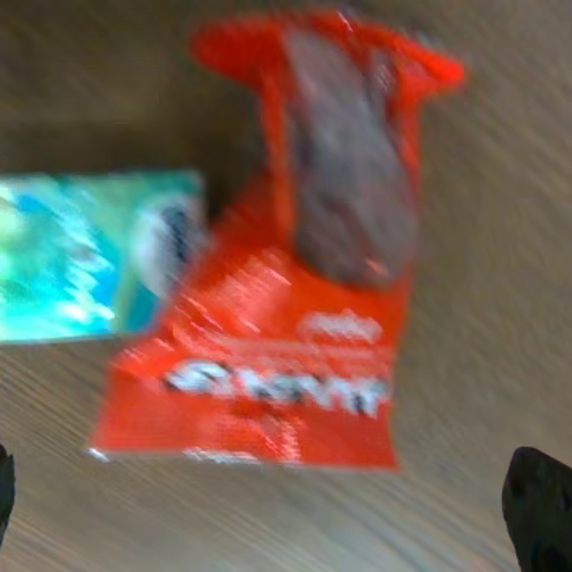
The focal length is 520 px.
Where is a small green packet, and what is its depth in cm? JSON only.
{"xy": [89, 239], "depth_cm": 16.8}
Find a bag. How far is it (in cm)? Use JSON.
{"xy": [255, 382], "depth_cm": 16.0}
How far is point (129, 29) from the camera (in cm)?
19.6
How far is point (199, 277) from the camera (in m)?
0.16
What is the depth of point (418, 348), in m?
0.21
